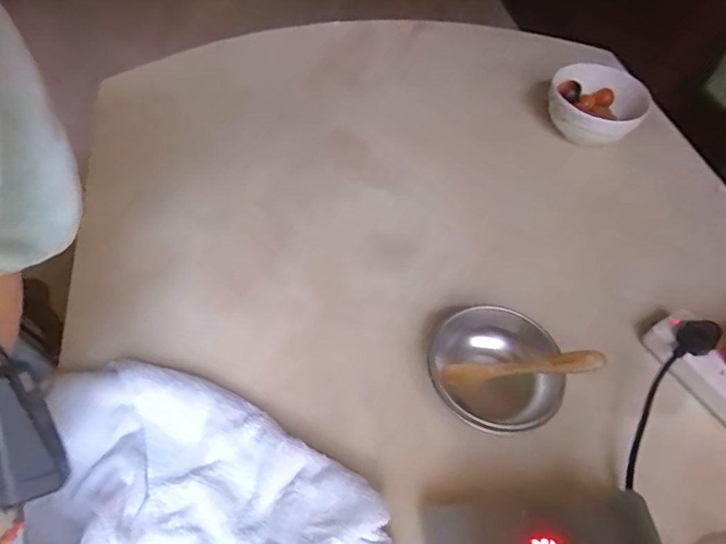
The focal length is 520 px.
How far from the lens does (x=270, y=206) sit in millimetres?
638

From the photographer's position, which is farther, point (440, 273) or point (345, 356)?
point (440, 273)

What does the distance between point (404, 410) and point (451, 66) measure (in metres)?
0.649

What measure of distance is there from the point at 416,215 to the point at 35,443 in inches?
17.22

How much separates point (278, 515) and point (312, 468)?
4.2cm

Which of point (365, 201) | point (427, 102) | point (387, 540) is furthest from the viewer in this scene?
point (427, 102)

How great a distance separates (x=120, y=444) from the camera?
43.9 centimetres

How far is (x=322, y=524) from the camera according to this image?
0.389 metres

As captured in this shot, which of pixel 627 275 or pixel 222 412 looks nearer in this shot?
pixel 222 412

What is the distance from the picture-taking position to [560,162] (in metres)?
0.772

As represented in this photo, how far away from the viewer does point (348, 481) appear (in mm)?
409

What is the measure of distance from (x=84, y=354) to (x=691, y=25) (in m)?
1.200

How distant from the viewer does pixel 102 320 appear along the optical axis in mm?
524

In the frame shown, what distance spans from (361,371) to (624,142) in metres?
0.500

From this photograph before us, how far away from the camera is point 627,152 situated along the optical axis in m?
0.711

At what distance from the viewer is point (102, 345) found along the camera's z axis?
50.8 centimetres

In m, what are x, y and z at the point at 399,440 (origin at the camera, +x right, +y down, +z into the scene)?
(0.032, 0.146, 0.455)

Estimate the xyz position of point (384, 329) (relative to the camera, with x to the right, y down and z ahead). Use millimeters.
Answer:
(22, 57, 523)

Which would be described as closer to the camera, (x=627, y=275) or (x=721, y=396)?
(x=721, y=396)

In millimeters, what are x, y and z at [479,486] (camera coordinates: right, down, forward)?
(95, 176, 428)

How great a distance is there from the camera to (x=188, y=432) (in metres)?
0.444

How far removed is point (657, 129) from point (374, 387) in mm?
564

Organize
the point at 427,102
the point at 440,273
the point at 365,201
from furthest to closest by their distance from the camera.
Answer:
the point at 427,102 > the point at 365,201 > the point at 440,273
